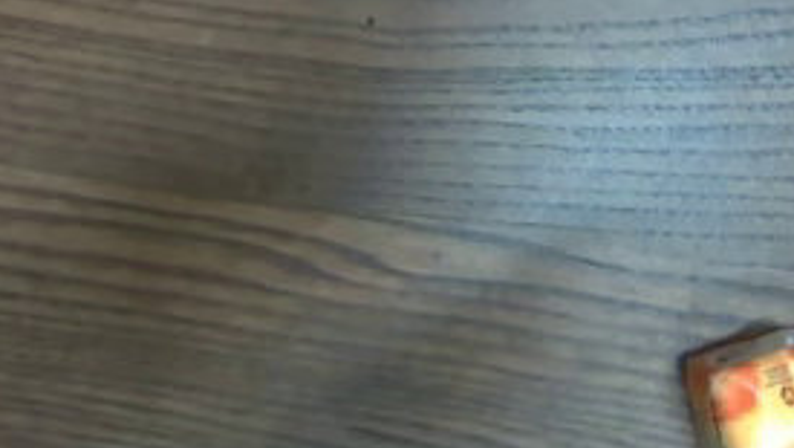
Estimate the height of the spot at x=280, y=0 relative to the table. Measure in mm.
0
